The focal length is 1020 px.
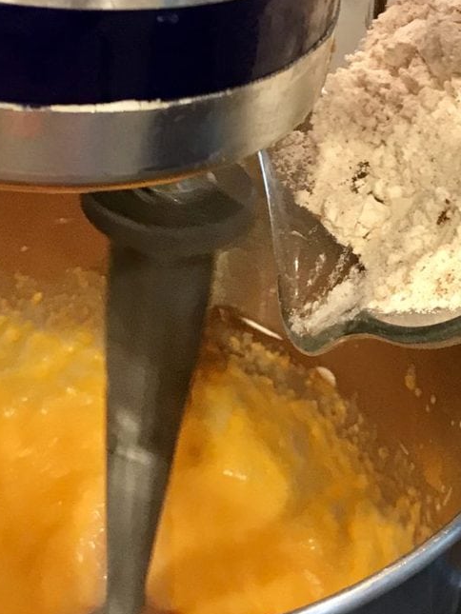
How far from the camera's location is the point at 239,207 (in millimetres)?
417

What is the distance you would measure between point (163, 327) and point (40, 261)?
444mm

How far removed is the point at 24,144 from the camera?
0.93ft

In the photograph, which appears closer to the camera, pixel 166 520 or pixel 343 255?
pixel 343 255

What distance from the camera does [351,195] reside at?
19.5 inches

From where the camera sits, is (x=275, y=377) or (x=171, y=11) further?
(x=275, y=377)

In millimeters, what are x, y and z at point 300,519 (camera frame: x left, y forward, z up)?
(-59, 861, -180)

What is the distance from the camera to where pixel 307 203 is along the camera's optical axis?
0.51 m

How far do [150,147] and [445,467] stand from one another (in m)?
0.47

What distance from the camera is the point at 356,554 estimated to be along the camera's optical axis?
81cm

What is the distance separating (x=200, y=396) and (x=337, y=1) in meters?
0.60

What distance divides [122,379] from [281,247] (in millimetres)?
107

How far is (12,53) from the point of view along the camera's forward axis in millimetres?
274

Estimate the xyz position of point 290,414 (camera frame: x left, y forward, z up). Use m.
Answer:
(-0.05, 0.89, -0.09)

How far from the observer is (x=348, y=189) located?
0.50 m

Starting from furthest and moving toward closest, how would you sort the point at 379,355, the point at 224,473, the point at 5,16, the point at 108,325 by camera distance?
1. the point at 224,473
2. the point at 379,355
3. the point at 108,325
4. the point at 5,16

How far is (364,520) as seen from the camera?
2.69 ft

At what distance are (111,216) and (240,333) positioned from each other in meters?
0.49

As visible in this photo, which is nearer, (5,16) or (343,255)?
(5,16)

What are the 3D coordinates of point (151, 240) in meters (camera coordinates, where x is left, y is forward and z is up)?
(0.03, 0.39, 0.03)

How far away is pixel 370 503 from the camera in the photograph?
2.70ft

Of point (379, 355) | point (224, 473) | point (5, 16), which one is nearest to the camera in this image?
point (5, 16)

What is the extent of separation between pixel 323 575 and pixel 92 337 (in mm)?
301
